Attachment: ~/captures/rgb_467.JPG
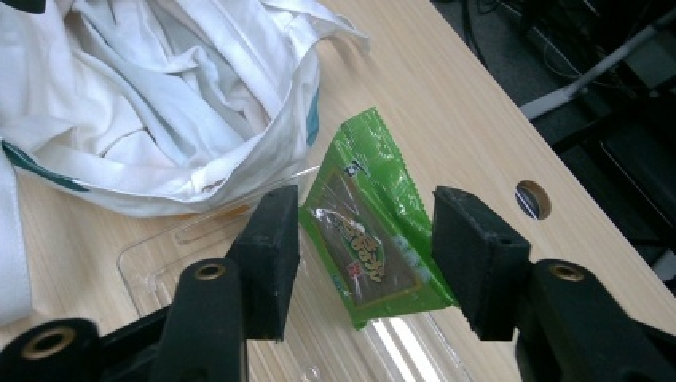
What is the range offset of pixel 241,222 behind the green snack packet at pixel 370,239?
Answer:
9.7 centimetres
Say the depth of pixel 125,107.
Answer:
29.6 centimetres
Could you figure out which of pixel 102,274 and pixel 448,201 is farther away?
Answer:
Pixel 102,274
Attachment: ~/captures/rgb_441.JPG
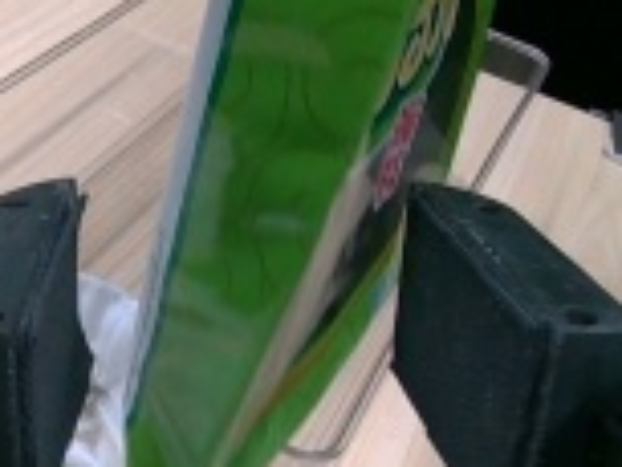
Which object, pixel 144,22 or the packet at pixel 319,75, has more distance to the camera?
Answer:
Pixel 144,22
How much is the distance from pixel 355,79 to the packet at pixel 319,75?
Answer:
0.4 centimetres
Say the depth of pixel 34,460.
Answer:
8.1 centimetres
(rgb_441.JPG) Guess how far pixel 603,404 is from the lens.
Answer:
8.6 centimetres
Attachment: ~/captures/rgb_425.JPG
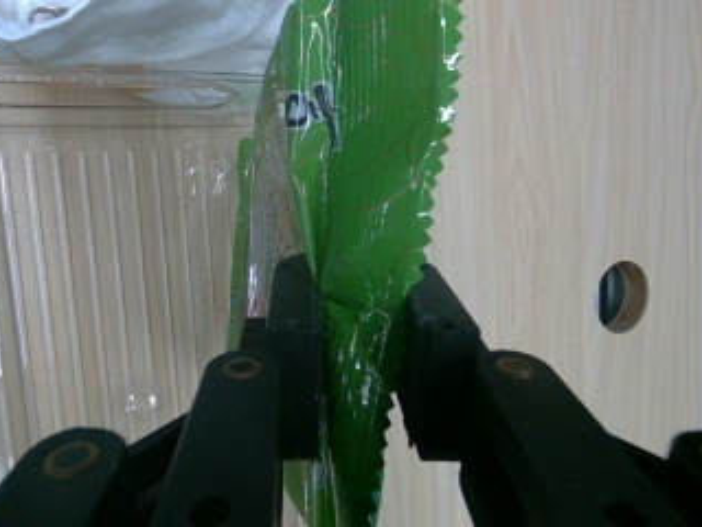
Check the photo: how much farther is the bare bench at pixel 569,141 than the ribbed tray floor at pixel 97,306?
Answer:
10.5 centimetres
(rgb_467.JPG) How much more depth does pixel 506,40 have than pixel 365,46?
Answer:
114.0 centimetres
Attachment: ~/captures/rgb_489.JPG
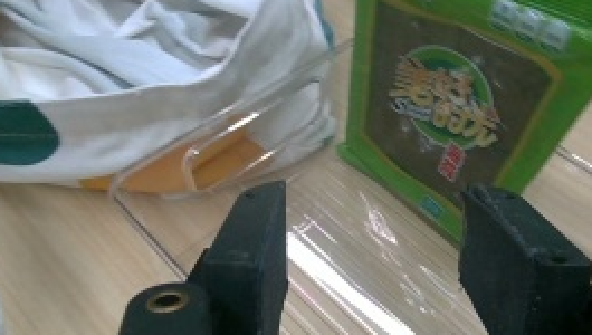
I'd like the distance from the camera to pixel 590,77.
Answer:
15.6 centimetres
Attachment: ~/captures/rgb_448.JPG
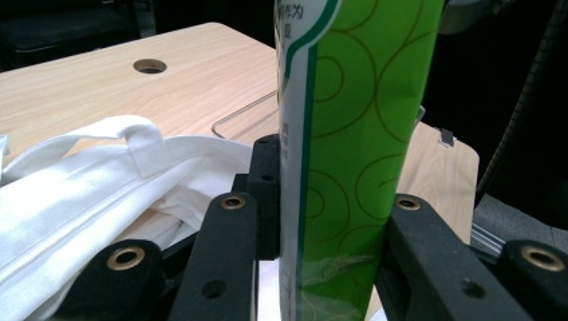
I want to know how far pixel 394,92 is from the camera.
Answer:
5.5 centimetres
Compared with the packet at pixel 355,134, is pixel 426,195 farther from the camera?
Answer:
Yes
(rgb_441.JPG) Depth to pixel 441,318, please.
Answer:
10.3 centimetres
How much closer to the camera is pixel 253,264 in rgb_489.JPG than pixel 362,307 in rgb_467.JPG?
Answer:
17.6 centimetres
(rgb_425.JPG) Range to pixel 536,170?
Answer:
30.0 centimetres
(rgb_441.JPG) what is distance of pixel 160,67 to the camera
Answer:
46.7 centimetres
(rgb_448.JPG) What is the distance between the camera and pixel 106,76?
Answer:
41.5 centimetres
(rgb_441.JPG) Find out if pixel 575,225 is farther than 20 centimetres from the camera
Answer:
Yes
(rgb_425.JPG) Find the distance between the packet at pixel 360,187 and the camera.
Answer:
7.7 centimetres
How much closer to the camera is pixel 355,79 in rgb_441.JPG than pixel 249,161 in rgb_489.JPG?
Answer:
18.7 centimetres
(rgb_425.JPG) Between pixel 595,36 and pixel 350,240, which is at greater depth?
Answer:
Pixel 595,36
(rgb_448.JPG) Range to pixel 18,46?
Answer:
78.3 centimetres
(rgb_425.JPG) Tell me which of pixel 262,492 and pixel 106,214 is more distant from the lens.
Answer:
Pixel 106,214
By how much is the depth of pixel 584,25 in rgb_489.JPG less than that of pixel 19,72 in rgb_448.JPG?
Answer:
22.9 centimetres
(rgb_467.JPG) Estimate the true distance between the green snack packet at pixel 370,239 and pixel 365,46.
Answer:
24.4 centimetres
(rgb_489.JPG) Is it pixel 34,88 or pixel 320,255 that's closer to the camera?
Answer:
Pixel 320,255
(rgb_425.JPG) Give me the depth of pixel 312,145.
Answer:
7.8 centimetres
